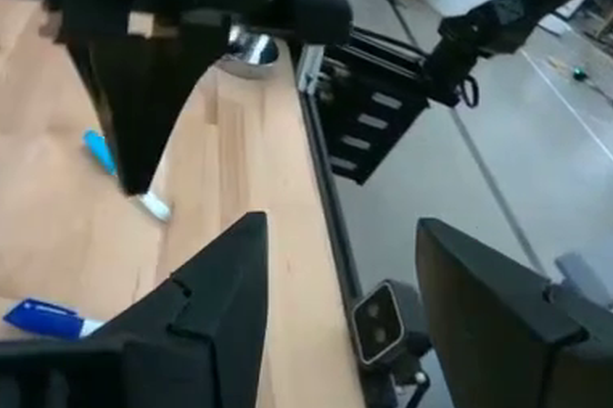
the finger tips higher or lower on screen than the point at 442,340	higher
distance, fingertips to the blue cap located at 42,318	228 mm
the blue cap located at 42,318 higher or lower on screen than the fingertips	lower
